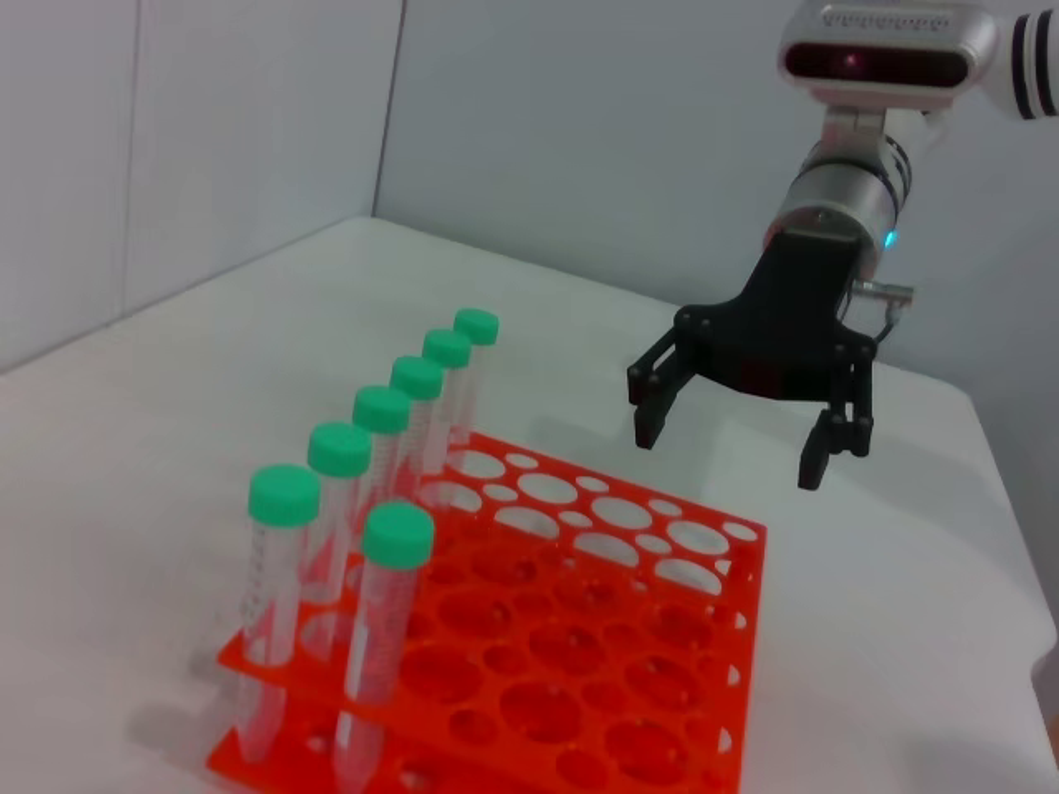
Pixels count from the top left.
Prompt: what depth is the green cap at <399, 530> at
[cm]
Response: 29.1 cm.

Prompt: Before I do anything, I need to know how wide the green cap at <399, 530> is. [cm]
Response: 2.0 cm.

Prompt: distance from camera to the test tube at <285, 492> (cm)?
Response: 29.6 cm.

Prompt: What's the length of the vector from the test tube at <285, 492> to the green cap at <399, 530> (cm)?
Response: 3.6 cm.

